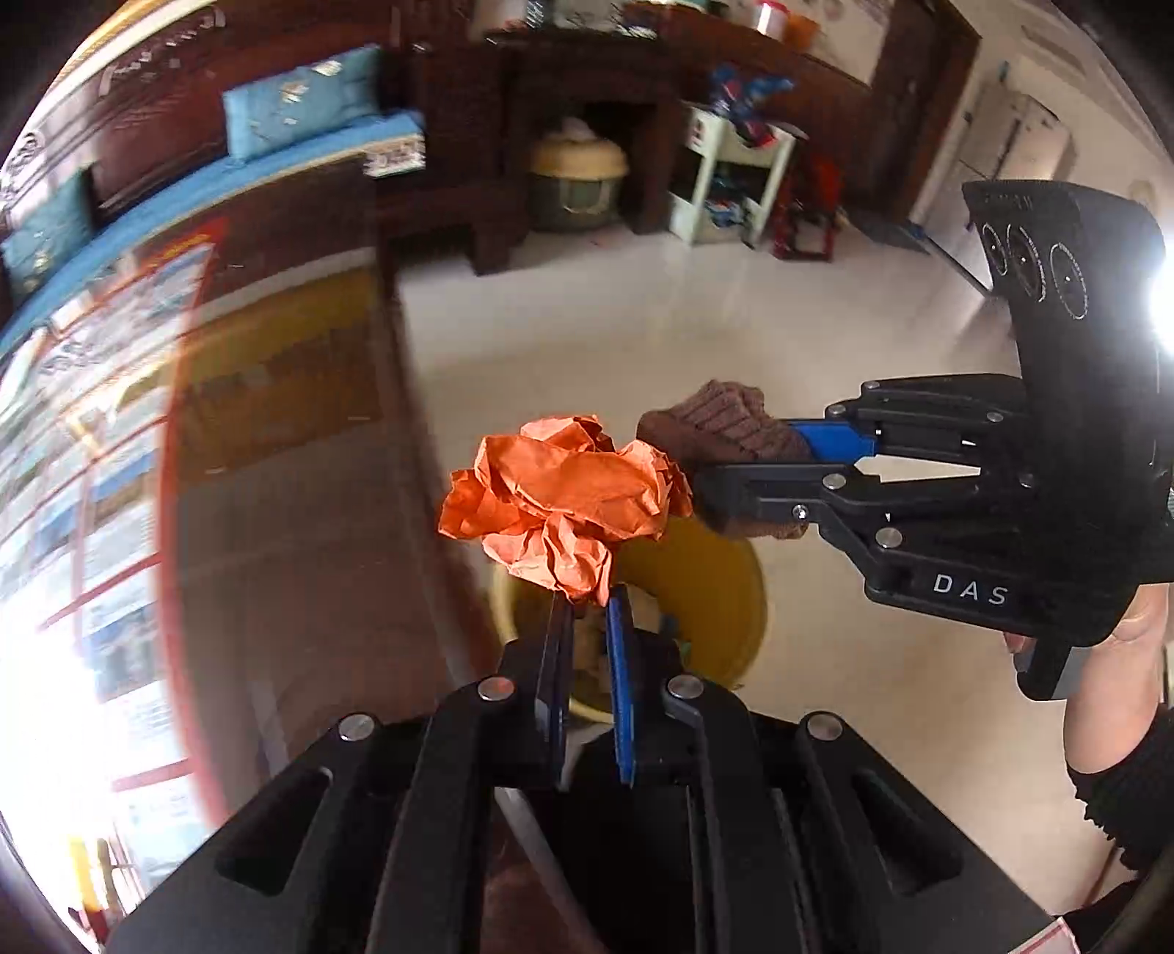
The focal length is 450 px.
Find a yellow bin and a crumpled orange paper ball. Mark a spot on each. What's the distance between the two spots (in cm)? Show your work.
Yellow bin: at (704, 579), depth ≈ 55.6 cm
Crumpled orange paper ball: at (565, 500), depth ≈ 11.2 cm
Offset across the image ≈ 18.9 cm
Depth offset = 55.6 − 11.2 = 44.4 cm
Total distance = √(offset across the image² + depth offset²) = √(18.9² + 44.4²) = 48.3 cm
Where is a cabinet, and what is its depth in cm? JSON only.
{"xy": [587, 124], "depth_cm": 110.7}
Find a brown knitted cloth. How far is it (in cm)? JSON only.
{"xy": [723, 434], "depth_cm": 14.7}
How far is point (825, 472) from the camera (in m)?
0.119
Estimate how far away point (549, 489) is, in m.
0.113
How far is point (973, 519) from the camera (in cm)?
8.4
